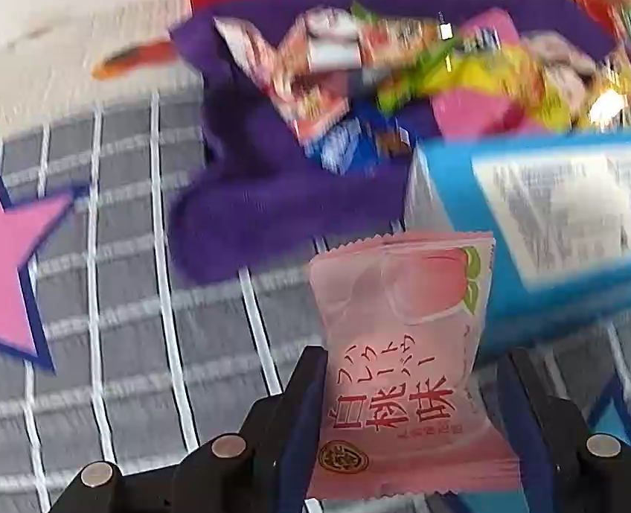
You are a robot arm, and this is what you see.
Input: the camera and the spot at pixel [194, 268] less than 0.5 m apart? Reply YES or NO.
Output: YES
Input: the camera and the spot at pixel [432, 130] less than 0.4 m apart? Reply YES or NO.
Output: YES
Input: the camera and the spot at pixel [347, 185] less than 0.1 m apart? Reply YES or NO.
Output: NO
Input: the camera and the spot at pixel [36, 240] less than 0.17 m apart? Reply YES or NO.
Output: NO
